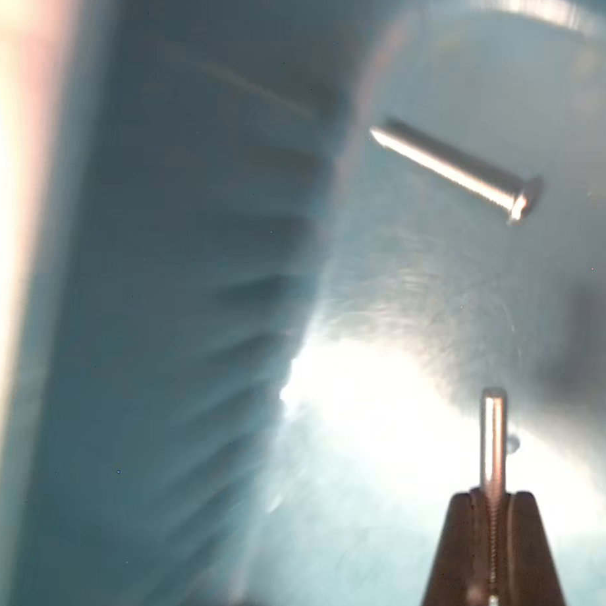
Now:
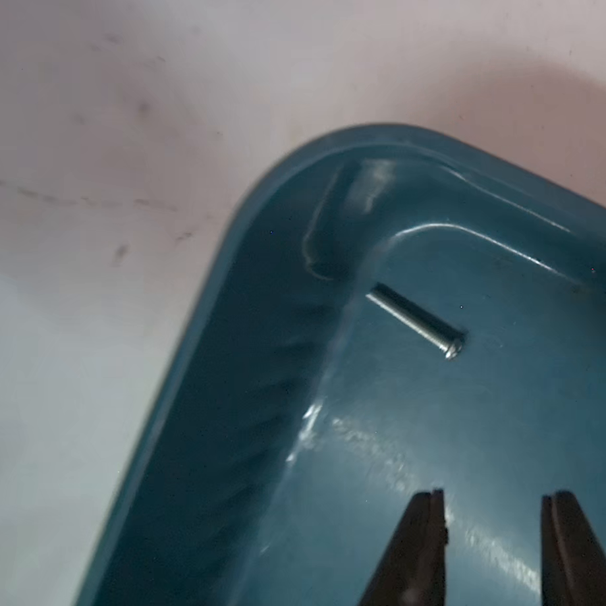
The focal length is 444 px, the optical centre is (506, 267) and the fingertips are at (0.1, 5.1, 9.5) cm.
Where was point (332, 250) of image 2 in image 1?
[303, 54]
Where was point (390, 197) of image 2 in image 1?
out of view
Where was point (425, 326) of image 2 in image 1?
[472, 176]
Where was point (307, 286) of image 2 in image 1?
[272, 116]
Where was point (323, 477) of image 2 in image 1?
[339, 414]
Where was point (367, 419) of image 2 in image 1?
[395, 328]
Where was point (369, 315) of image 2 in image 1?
[381, 168]
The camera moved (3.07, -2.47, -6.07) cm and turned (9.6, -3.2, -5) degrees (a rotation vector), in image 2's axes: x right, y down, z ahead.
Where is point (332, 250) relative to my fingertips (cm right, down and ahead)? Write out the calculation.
Same point in image 1: (303, 54)
Lens distortion: small
Corrected for the turn = (303, 54) rotated by (-9.6, 3.2, 5) degrees = (358, 129)
Shift in y = 129 - 250 = -121 px
Pixels from centre = 129 - 267 = -138 px
Depth = (focal length * move down - pixels from centre * move ahead) / shift = (444 * (-2.47) - (-138) * (-6.07)) / (-121) = (-1096.68 - 837.66) / (-121) = -1934.34 / (-121) = 16.0 cm
Right of the camera = (x - centre x) * depth / focal length = (332 - 506) * 16.0 / 444 = -6.3 cm
Down from the camera = (y - centre y) * depth / focal length = (250 - 267) * 16.0 / 444 = -0.6 cm
From the fingertips = (right, down, depth) - fingertips = (-6.3, -0.6, 16.0) - (0.1, 5.1, 9.5) = (-6.4, -5.7, 6.5) cm
Is that point where the fingertips would close? no
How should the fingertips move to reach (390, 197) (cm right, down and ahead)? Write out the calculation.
Same point in image 1: out of view, so can't triangulate
Depth by eye ~ 16.7 cm
Right of the camera ~ -4.4 cm
Down from the camera ~ -2.4 cm
From the fingertips = (right, down, depth) - fingertips = (-4.4, -2.4, 16.7) - (0.1, 5.1, 9.5) = (-4.5, -7.5, 7.2) cm
Is that point where the fingertips would close? no
